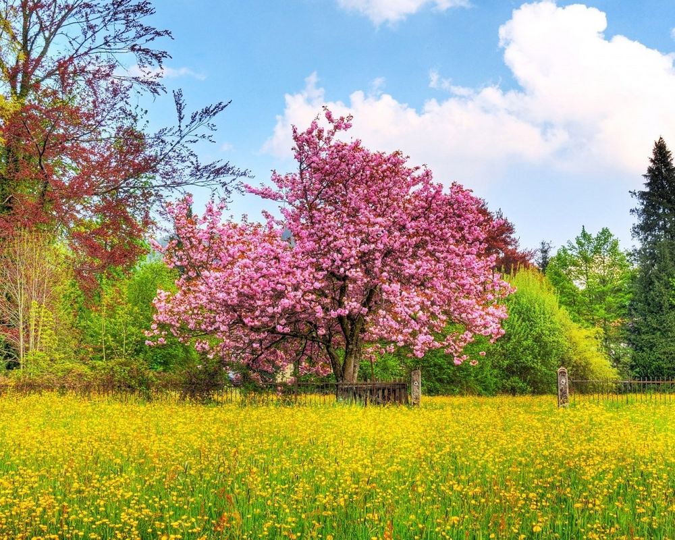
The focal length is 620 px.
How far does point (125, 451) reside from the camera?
9.36 meters

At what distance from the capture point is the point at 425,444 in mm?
10484

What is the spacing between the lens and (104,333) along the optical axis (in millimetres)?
29922

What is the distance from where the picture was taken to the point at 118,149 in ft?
80.4

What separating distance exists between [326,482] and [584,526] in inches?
113

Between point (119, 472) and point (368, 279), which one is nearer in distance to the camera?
point (119, 472)

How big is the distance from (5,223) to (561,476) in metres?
21.5

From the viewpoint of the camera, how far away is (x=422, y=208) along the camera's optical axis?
65.6ft

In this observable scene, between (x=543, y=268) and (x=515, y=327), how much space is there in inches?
1875

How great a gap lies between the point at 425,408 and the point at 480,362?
1475 centimetres

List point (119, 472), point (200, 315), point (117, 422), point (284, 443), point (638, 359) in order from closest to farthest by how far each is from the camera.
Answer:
1. point (119, 472)
2. point (284, 443)
3. point (117, 422)
4. point (200, 315)
5. point (638, 359)

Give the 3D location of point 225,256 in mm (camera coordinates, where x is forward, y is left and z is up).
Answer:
(20969, 3776, 445)

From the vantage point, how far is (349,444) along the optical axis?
10078 millimetres

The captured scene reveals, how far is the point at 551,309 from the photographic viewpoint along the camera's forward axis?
33.9 metres

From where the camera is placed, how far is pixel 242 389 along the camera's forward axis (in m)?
19.3

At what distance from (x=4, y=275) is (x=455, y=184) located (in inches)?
751

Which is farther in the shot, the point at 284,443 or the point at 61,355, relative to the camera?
the point at 61,355

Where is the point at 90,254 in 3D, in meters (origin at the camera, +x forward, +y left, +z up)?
(23.78, 9.46, 0.58)

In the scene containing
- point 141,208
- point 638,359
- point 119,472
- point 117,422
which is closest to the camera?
point 119,472

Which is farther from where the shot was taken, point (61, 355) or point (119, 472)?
point (61, 355)

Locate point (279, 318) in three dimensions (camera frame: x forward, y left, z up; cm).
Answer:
(1941, 183, -153)

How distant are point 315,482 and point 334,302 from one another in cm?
1258

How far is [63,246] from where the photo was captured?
2959 centimetres
